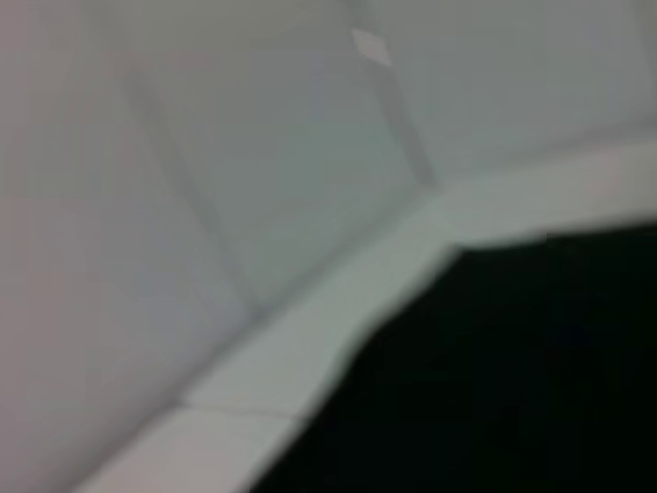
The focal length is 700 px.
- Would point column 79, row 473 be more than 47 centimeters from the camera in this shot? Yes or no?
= Yes.
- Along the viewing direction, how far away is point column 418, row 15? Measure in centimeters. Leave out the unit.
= 102.2
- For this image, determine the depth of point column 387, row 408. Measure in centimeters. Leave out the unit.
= 57.9
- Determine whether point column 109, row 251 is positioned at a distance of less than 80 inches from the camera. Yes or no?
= Yes.
